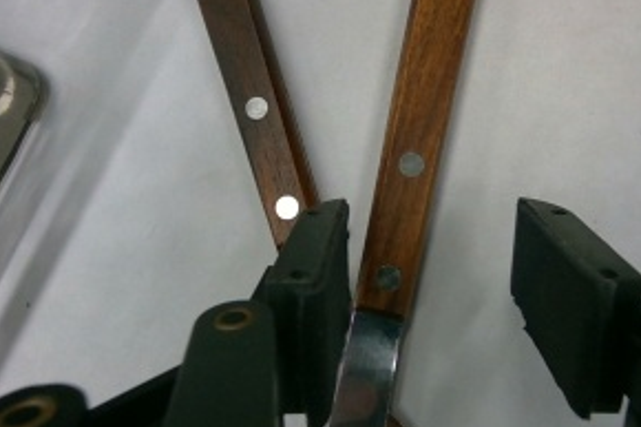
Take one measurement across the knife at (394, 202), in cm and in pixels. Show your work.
Actual size ≈ 1.4 cm
Edge pixels: (373, 198), (429, 209)
Size in the image = √((429 − 373)² + (209 − 198)²) = 57 px
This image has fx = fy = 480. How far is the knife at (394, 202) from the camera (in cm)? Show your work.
Depth = focal length × actual size ÷ size in the image = 480 × 1.4 ÷ 57 = 11.8 cm
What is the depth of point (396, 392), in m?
0.122
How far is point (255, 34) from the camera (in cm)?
12.4
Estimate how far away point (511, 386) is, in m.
0.120
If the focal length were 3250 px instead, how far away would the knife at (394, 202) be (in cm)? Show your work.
Depth = focal length × actual size ÷ size in the image = 3250 × 1.4 ÷ 57 = 79.8 cm
